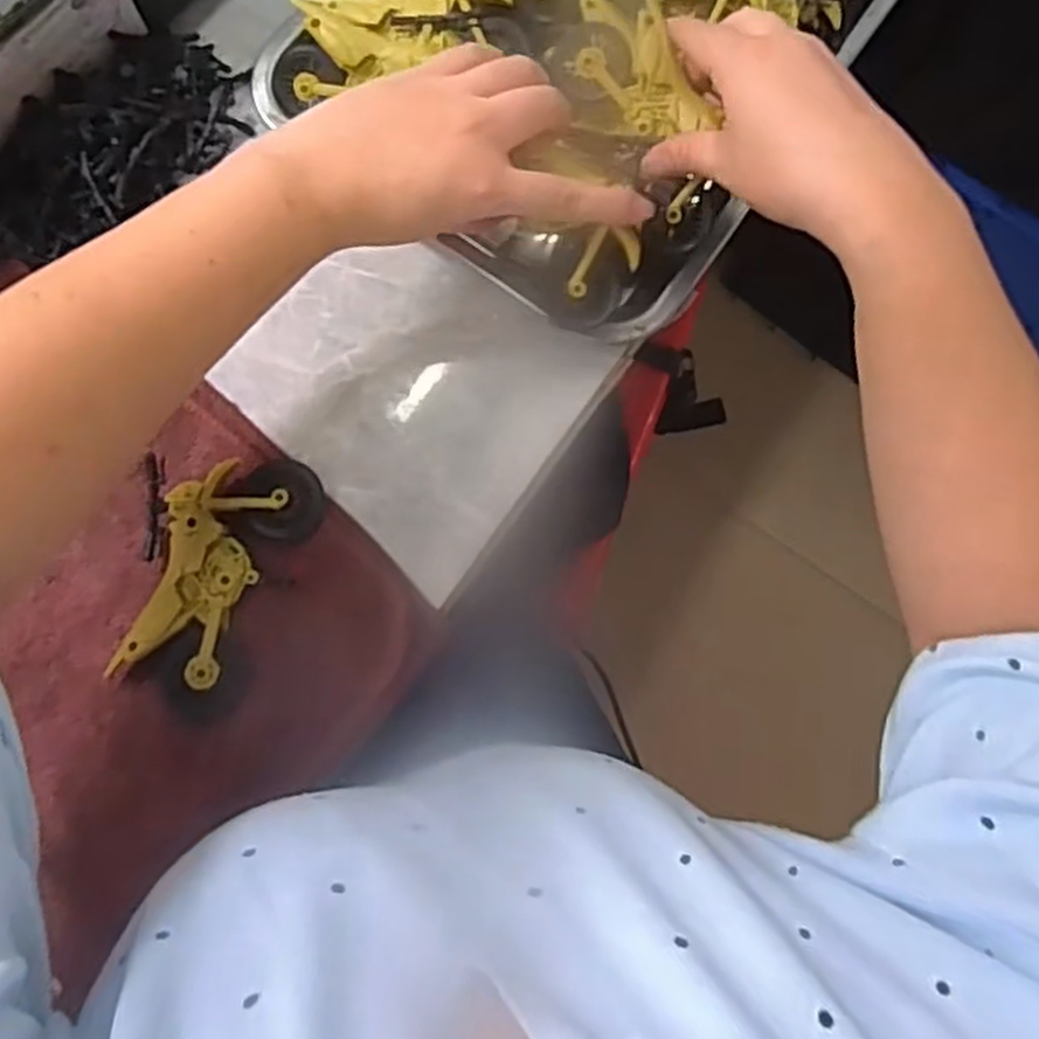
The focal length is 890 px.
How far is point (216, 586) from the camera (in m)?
0.40
